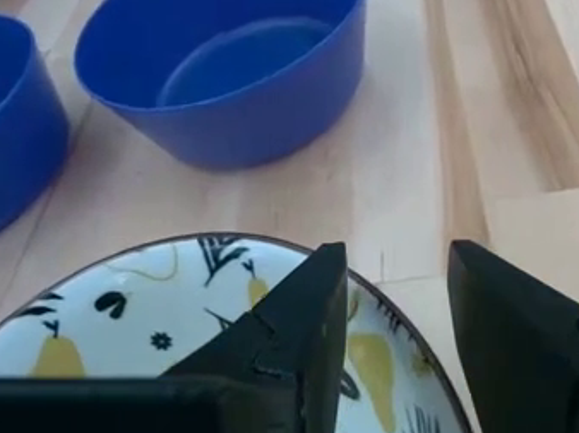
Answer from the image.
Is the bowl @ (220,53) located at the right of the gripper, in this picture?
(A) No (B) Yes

(A) No

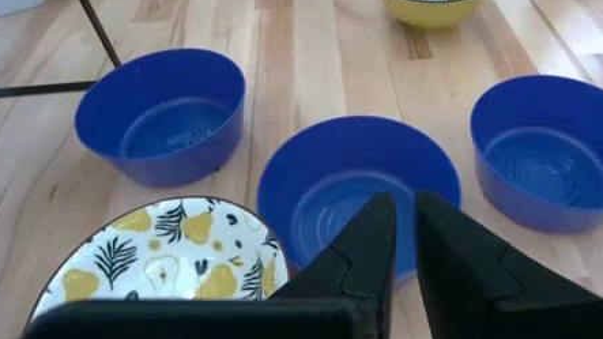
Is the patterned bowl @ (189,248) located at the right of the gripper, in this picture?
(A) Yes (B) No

(B) No

